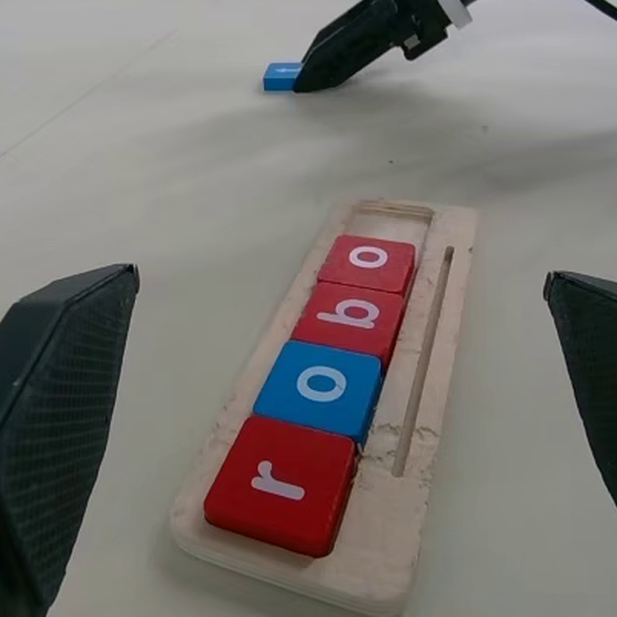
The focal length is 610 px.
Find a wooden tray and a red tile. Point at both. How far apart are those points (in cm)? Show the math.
Wooden tray: pixel (367, 574), depth ~ 13.5 cm
Red tile: pixel (278, 493), depth ~ 14.6 cm
Gap in the image plane ~ 2.5 cm
Depth gap = 14.6 - 13.5 = 1.1 cm
Total distance = sqrt(gap in the image plane**2 + depth gap**2) = sqrt(2.5**2 + 1.1**2) = 2.7 cm
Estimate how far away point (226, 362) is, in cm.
20.9
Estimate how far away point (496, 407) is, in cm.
18.7
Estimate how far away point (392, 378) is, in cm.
18.1
